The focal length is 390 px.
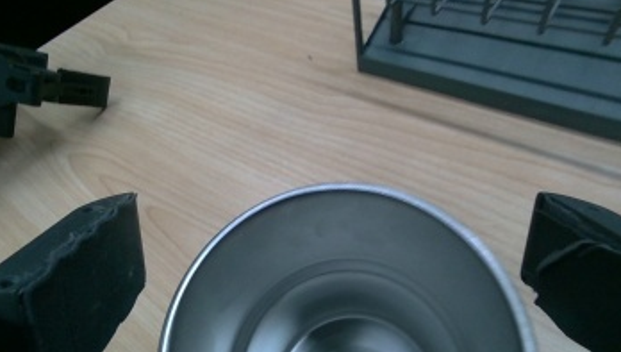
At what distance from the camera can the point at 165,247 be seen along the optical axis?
0.204m

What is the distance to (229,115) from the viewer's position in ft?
0.866

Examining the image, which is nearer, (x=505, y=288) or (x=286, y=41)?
(x=505, y=288)

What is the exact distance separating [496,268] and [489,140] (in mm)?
148

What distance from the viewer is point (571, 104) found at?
20.3 cm

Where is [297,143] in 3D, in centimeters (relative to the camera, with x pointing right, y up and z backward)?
(-0.8, 1.9, -23.7)

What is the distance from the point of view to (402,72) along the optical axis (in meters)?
0.248

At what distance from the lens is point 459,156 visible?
21.1 centimetres

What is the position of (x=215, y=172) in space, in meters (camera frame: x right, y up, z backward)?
(-0.058, 0.002, -0.233)

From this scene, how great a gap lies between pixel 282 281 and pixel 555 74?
0.189 meters

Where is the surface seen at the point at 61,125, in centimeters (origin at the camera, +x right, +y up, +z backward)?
(-19.0, 3.8, -28.9)

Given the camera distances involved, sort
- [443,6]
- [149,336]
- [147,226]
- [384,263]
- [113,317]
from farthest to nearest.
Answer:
[443,6], [147,226], [149,336], [384,263], [113,317]

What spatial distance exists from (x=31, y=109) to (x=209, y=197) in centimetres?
20.3

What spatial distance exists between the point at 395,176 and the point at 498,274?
5.04 inches

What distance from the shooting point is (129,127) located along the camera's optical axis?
0.896 feet

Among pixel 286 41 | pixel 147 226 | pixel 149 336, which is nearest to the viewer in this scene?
pixel 149 336

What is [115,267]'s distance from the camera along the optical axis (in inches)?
2.88

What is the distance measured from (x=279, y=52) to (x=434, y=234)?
238 millimetres

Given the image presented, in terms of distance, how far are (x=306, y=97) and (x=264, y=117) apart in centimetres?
3.1

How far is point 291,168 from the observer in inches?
8.85

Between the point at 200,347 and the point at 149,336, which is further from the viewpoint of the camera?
the point at 149,336

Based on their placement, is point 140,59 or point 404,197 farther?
point 140,59

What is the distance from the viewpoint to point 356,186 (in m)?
0.101
